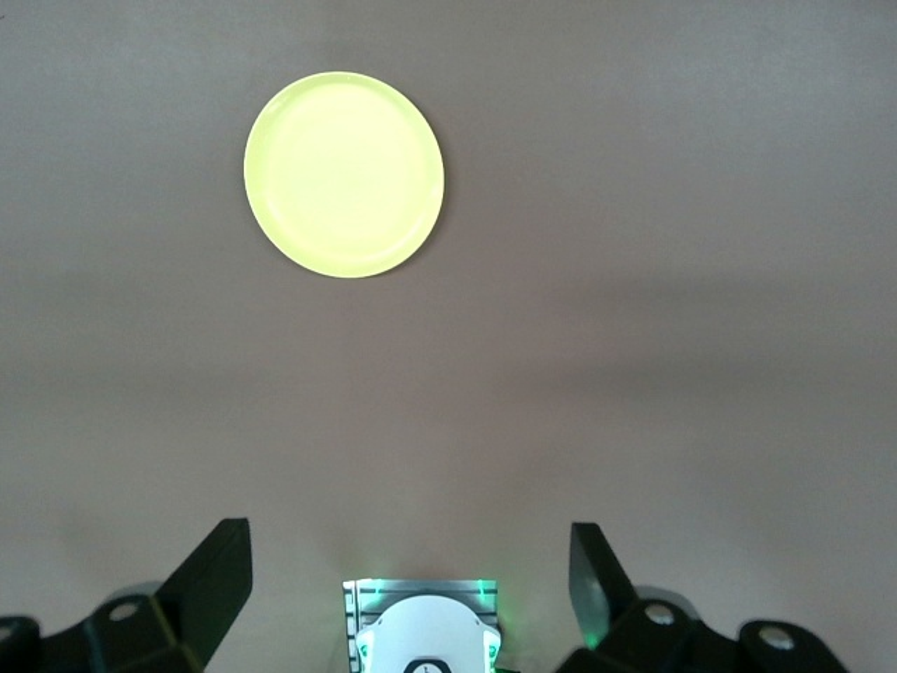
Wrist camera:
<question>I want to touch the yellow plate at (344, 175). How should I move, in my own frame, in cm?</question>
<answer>8.8 left / 17.2 up / 37.2 forward</answer>
